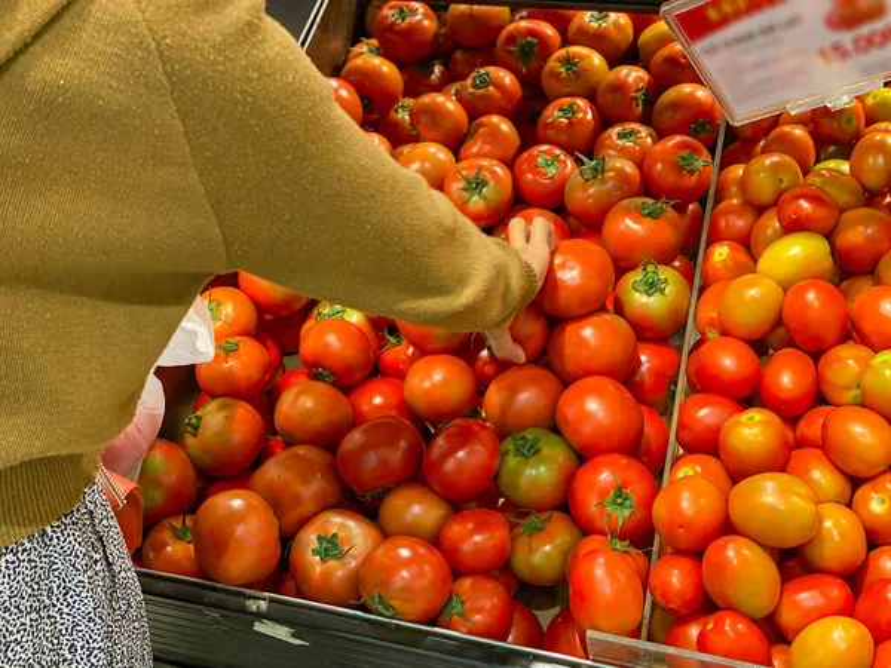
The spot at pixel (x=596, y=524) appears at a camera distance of 111.0 cm.
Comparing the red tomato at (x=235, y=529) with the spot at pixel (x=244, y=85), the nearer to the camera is the spot at pixel (x=244, y=85).
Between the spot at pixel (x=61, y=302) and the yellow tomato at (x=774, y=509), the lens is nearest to the spot at pixel (x=61, y=302).
